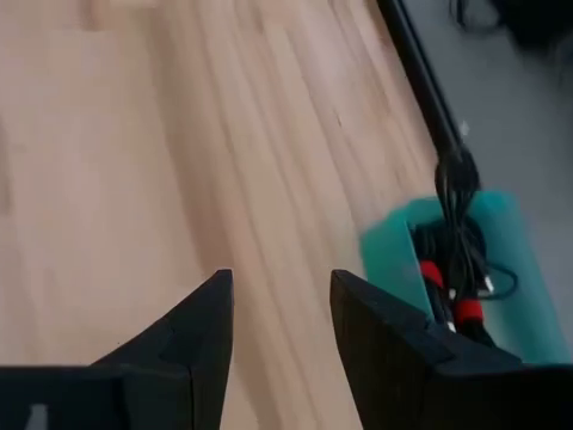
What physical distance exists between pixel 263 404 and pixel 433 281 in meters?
0.159

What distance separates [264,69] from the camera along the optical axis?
36.5 centimetres

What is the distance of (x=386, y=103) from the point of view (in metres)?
0.428

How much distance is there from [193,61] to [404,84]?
0.242 metres

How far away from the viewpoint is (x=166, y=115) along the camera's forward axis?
30.8cm

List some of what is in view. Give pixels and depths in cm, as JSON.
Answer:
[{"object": "bin", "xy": [395, 258], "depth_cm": 31.9}]

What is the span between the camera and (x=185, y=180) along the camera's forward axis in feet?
0.987

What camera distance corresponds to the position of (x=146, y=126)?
0.977 feet

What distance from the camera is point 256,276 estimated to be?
1.005 feet

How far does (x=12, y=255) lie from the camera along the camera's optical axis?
0.767 feet

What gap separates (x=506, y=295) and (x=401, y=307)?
34.1cm

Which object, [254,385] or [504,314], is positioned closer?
[254,385]

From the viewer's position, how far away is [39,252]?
0.791 ft

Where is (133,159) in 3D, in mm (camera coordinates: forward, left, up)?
(286, 117, 42)

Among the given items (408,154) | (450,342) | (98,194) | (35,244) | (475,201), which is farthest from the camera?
(408,154)

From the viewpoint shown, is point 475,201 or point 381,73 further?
point 381,73

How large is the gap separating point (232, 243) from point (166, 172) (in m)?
0.075

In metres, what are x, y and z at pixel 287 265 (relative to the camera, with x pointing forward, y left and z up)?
(0.321, 0.000, -0.042)
